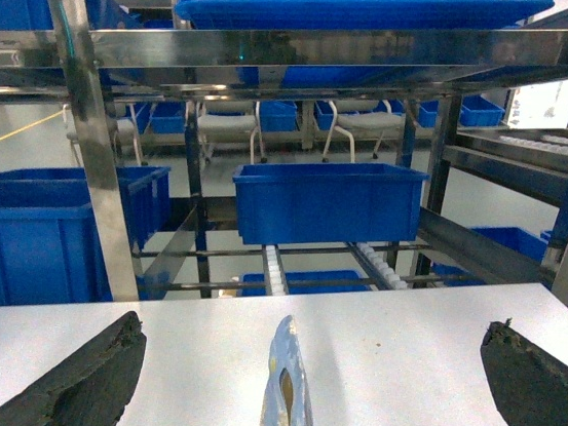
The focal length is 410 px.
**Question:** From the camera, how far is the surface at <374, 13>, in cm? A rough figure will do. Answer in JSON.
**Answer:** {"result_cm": 46}

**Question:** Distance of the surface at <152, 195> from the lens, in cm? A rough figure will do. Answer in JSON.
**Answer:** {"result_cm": 105}

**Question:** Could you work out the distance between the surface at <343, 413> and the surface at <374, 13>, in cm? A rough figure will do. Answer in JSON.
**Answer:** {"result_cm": 42}

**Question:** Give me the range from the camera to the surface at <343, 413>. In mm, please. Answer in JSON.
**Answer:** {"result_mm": 400}

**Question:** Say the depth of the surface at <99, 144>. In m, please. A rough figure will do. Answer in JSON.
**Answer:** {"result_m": 0.49}

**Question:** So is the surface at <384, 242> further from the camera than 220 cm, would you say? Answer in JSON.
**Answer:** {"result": false}

